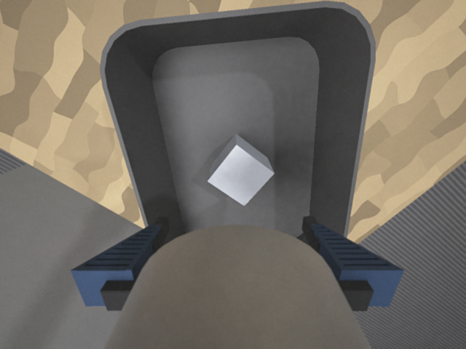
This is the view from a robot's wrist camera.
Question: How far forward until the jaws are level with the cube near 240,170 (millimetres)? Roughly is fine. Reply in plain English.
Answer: Ignoring sideways offset, the cube near 240,170 is ahead of the fingertips along the tool axis by 64 mm.

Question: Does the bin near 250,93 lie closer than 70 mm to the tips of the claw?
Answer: No.

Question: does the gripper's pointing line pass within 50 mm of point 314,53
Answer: No.

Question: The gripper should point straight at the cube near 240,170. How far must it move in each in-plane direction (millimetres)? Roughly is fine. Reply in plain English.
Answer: Aligning the claw with the cube near 240,170 in the gripper's frame takes 5 mm to the right and 10 mm up.

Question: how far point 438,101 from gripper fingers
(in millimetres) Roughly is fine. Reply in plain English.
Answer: Measured from the fingertips, point 438,101 is 242 mm away.

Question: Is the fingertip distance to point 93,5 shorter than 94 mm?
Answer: No.

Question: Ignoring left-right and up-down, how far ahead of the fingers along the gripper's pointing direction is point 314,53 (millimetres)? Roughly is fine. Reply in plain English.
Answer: In the gripper's forward direction, the gap from the tips to point 314,53 measures 109 mm.

